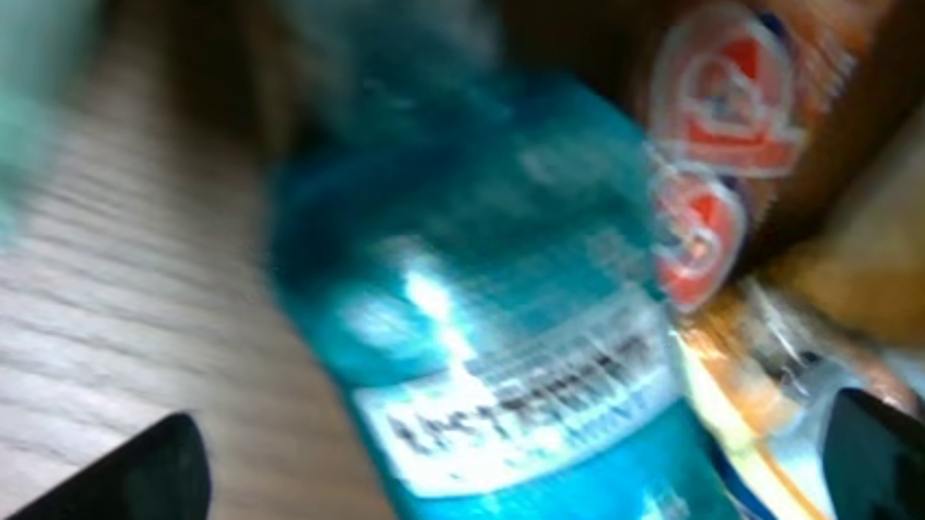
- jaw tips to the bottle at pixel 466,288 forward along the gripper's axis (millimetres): 27
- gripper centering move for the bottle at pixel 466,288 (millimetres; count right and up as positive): [-5, +11]
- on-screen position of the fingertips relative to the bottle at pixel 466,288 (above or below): below
